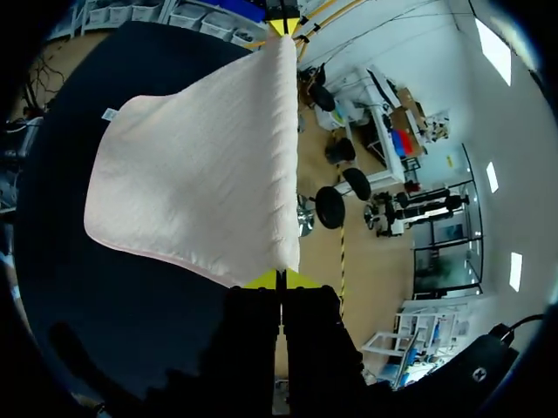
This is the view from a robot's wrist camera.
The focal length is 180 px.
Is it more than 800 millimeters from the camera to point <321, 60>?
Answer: Yes.
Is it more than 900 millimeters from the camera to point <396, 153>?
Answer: Yes.
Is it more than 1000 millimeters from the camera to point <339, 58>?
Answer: Yes.
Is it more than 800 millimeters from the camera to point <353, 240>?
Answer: Yes.
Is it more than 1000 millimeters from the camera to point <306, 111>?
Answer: Yes.
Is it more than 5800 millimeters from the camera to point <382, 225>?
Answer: No.
